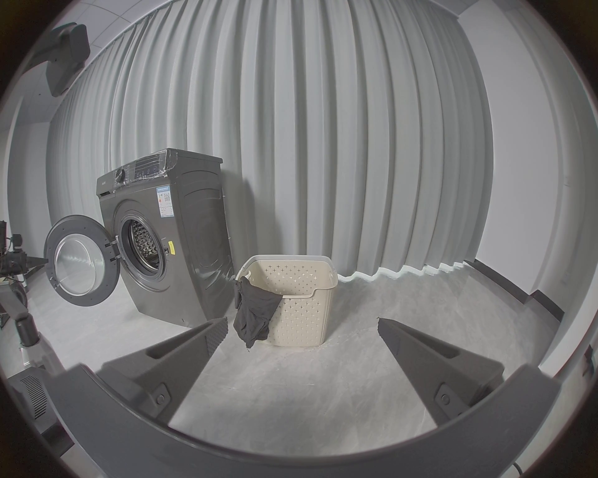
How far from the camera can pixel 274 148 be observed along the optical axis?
94.6cm

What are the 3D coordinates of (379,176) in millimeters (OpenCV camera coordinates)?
(514, -399, 945)

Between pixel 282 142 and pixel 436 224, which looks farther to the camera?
pixel 436 224

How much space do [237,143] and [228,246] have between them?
667 mm

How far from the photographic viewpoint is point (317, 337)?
2.059 feet

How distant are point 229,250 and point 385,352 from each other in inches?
39.03

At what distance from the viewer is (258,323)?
1.753ft

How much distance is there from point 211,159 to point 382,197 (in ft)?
3.384

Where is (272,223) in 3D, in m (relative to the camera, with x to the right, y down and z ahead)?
(-0.187, -0.101, 1.108)

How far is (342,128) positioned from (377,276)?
1.098 m

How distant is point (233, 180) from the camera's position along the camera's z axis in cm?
97.2

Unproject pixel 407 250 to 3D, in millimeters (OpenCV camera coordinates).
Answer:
(844, 91, 1131)

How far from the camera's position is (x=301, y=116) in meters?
0.829

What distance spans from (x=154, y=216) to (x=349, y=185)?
1.030 metres

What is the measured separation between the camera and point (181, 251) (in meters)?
0.532

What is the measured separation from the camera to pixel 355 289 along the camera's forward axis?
41.59 inches

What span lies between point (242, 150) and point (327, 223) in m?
0.739

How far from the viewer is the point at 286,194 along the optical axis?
101.4 centimetres

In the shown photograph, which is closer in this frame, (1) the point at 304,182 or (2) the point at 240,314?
(2) the point at 240,314

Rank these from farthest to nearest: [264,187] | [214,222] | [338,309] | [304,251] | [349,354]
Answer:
[304,251], [264,187], [338,309], [214,222], [349,354]

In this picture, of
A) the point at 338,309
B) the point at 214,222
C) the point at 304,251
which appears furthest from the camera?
the point at 304,251

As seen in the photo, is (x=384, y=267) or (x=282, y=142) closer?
(x=282, y=142)

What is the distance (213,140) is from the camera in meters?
0.889
